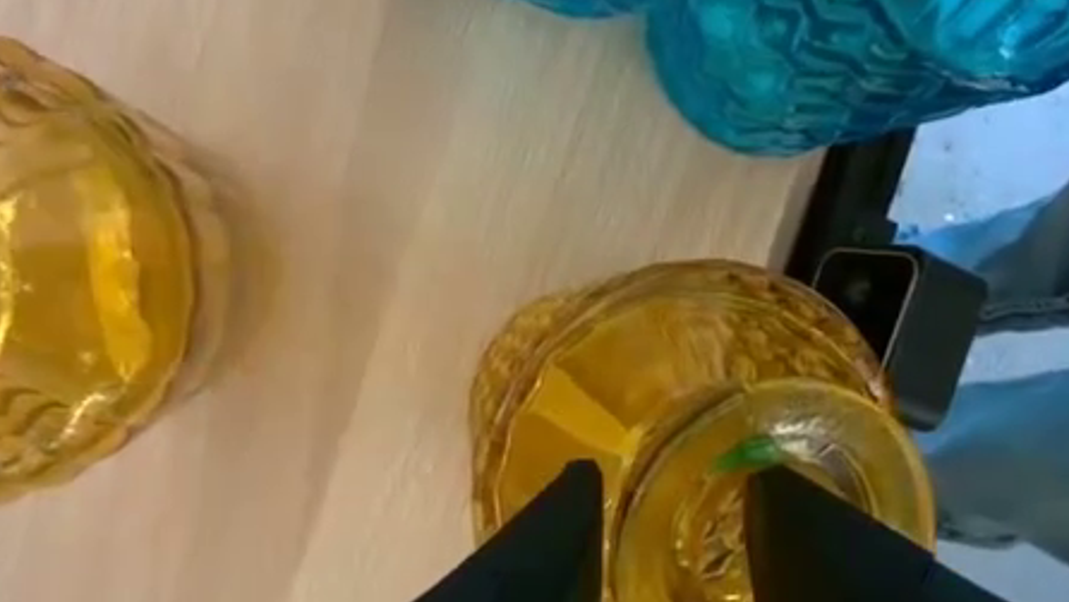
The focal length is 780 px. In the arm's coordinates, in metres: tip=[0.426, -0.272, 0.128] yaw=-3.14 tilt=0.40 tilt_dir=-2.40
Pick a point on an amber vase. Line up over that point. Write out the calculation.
Amber vase: at (684, 372)
Spot straight below the gripper: (670, 491)
Gap right in the image ≈ 0.003 m
Gap up in the image ≈ 0.016 m
Image right, in the arm's axes = (cos(yaw), sin(yaw)) = (cos(-3.14), sin(-3.14)) = (-1.000, -0.002)
Image up, in the arm's axes = (-sin(yaw), cos(yaw)) = (0.002, -1.000)
Move = gap right × image right + gap up × image up = 0.003 × (-1.000, -0.002) + 0.016 × (0.002, -1.000) = (-0.003, -0.016) m
Target = tip + move = (0.426, -0.272) + (-0.003, -0.016) = (0.423, -0.288) m
Distance to move = √((-0.003)² + (-0.016)²) = 0.016 m
Lined up to begin with (within 0.02 m)? 0.016 < 0.02, so yes
